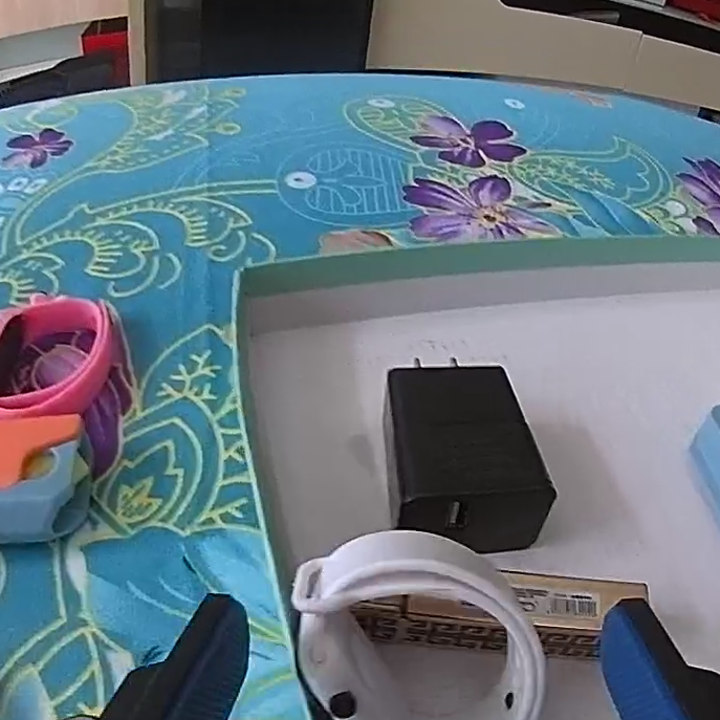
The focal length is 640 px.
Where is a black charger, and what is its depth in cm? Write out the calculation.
Location: (462, 463)
Endpoints: (387, 457), (541, 457)
Apparent size = 541 - 387 = 154 px
Real size: about 4.2 cm
Distance from the camera = focal length * real size / apparent size = 640 * 4.2 / 154 = 17.5 cm
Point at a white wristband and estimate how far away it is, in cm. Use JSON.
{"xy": [346, 676], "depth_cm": 12.2}
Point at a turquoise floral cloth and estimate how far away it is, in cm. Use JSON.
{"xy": [113, 222], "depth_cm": 25.8}
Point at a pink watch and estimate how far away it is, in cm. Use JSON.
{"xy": [20, 326], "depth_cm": 20.4}
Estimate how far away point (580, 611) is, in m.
0.159
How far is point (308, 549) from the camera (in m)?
0.179
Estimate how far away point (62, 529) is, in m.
0.167
